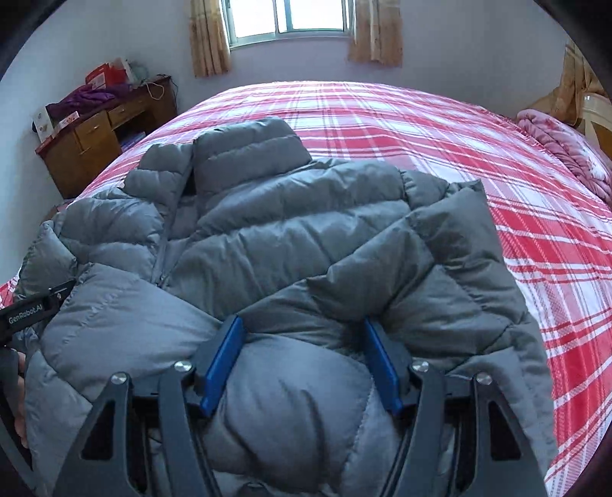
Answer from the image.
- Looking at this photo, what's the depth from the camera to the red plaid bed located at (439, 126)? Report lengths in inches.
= 13.5
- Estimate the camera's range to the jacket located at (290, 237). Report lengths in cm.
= 12.4
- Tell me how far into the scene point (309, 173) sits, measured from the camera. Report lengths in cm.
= 15.9
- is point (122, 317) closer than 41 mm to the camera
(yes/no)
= no
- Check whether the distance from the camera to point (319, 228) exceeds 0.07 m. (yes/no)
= yes
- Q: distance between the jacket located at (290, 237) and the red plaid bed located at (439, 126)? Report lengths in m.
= 0.435
